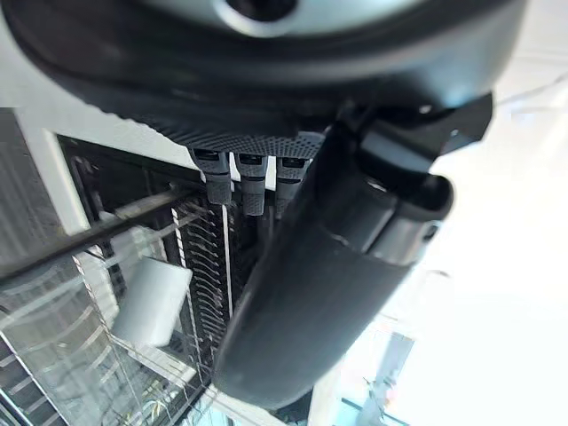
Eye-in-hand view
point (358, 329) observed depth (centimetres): 6.4
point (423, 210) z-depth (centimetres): 5.0
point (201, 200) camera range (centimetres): 51.0
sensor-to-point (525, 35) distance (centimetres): 57.2
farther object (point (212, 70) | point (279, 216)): point (279, 216)
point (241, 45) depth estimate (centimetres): 4.4
